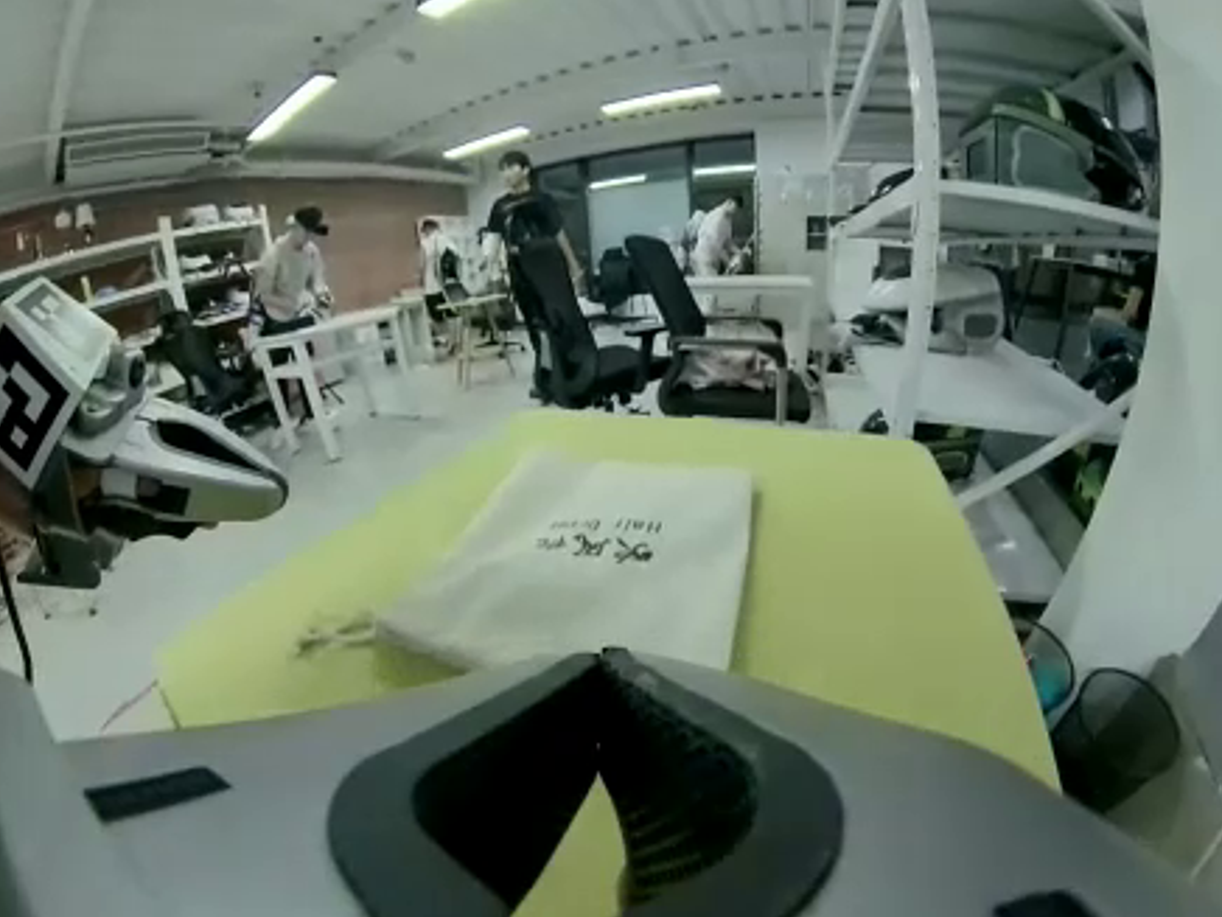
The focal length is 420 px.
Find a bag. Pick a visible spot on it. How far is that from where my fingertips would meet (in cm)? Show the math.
Where the fingertips would meet: pixel (576, 646), depth ≈ 10.7 cm
Bag: pixel (584, 551), depth ≈ 34.6 cm
Ahead = object depth - fingertip depth = 34.6 - 10.7 = 23.9 cm
Right of the fingertips ≈ -0.8 cm
Down from the fingertips ≈ 3.4 cm
Total distance = sqrt(ahead^2 + right^2 + down^2) = sqrt(23.9^2 + (-0.8)^2 + 3.4^2) = 24.2 cm
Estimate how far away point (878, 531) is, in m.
0.341
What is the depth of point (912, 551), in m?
0.309
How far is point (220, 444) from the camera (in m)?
0.224
